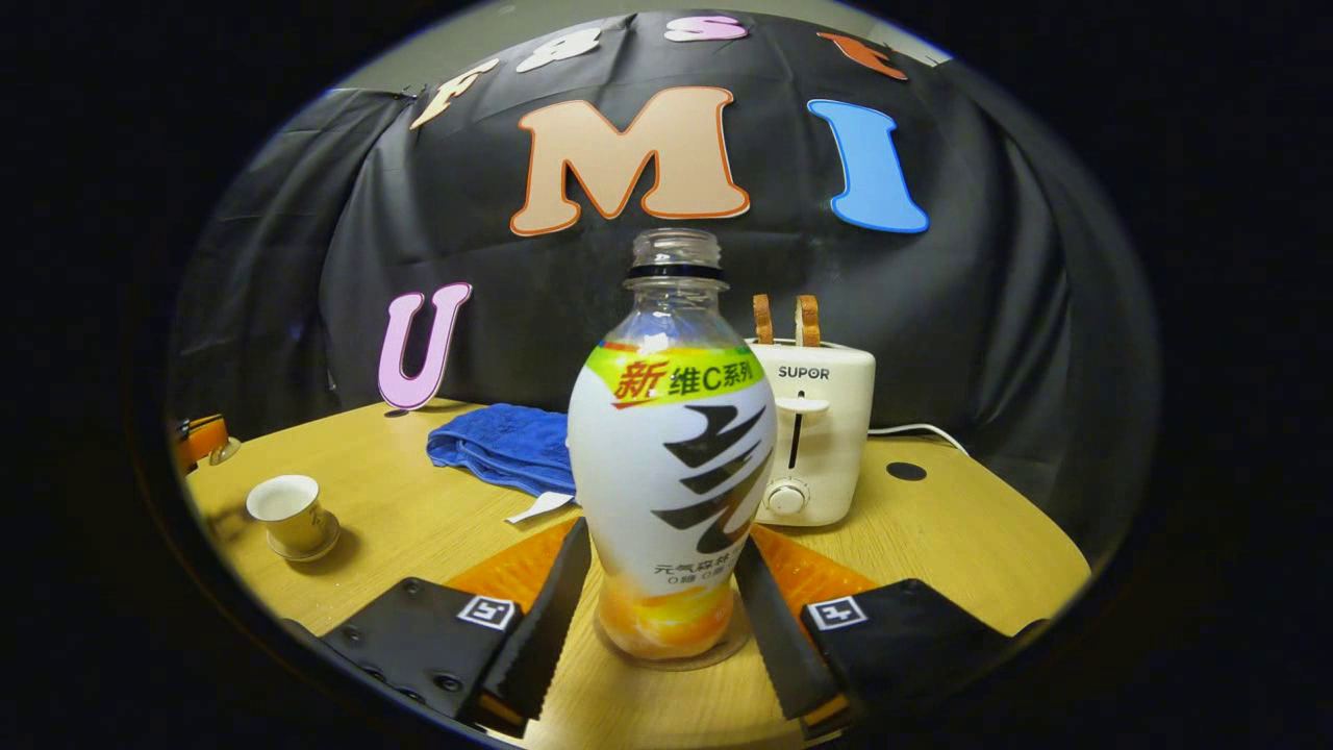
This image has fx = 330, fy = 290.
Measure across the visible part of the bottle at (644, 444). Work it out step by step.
True size ≈ 5.8 cm
Opposite edges: (569, 444), (774, 444)
Apparent size = 774 - 569 = 205 px
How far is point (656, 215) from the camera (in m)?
0.46
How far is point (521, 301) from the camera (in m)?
0.58
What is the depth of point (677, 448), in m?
0.08
